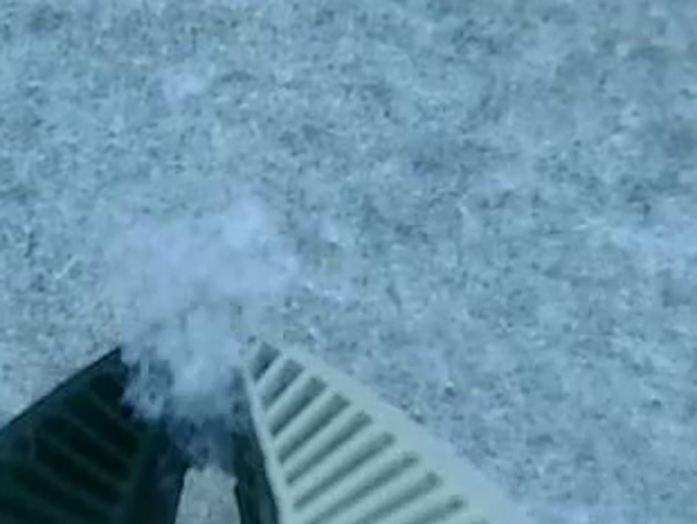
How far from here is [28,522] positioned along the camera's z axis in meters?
0.094

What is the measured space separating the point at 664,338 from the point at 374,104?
0.161ft

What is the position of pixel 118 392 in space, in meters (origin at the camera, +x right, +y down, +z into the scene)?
(-0.027, 0.015, 0.118)

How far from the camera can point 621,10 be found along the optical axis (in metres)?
0.125

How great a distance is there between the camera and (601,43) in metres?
0.126

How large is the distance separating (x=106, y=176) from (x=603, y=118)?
63 millimetres

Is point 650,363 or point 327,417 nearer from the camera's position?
point 327,417

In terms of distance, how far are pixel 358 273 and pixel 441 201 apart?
14mm

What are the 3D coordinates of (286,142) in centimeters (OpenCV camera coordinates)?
(-0.8, -1.5, 12.8)

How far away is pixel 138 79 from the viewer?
12.5 centimetres

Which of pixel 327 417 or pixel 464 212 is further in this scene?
pixel 464 212

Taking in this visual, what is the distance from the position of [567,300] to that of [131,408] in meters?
0.058

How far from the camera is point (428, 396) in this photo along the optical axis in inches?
5.50

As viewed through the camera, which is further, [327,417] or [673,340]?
[673,340]

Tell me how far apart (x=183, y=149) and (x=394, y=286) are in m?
0.033

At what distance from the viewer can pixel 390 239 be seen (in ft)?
0.436

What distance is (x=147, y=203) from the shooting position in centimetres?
13.0

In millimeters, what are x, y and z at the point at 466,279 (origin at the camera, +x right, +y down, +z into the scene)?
(15, 2, 135)

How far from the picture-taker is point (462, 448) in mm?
143

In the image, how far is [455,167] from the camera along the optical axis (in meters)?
0.130
